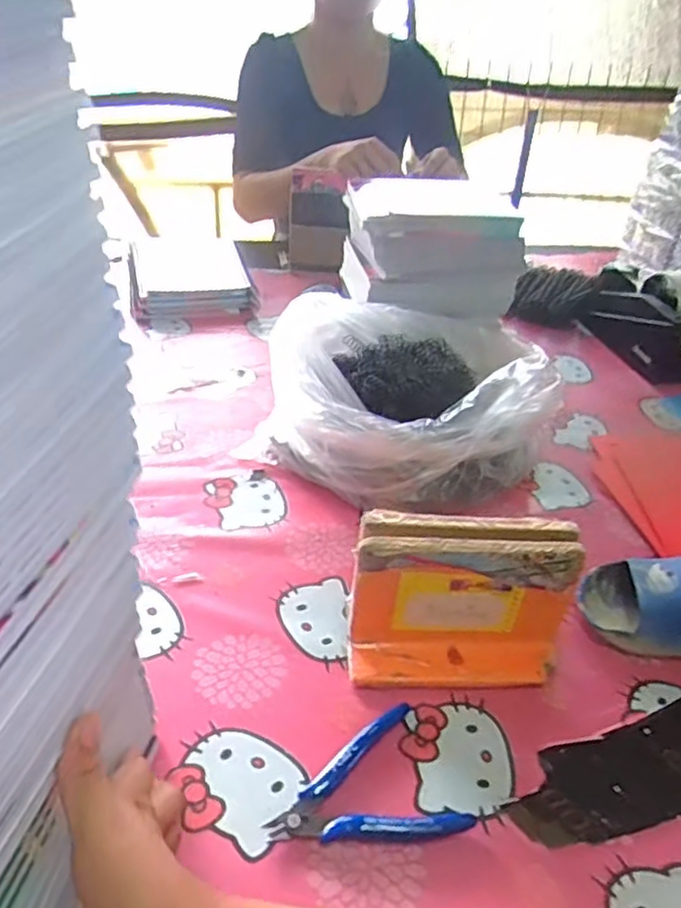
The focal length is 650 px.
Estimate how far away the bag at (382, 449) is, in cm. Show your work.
Opposite edges: (268, 350), (561, 406)
Real size across the line of sight ≈ 30.8 cm
Size in the image = √((561 - 268)² + (406 - 350)²) = 298 px
Depth = focal length × real size / size in the image = 650 × 30.8 / 298 = 67.2 cm
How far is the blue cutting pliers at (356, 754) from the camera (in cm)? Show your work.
Opposite edges: (267, 826), (476, 817)
Real size across the line of sight ≈ 13.1 cm
Size in the image = √((476 - 267)² + (826 - 817)²) = 209 px
Depth = focal length × real size / size in the image = 650 × 13.1 / 209 = 40.7 cm
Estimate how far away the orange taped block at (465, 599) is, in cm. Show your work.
Opposite edges: (350, 599), (573, 599)
Real size across the line of sight ≈ 16.3 cm
Size in the image = 573 - 350 = 223 px
Depth = focal length × real size / size in the image = 650 × 16.3 / 223 = 47.5 cm
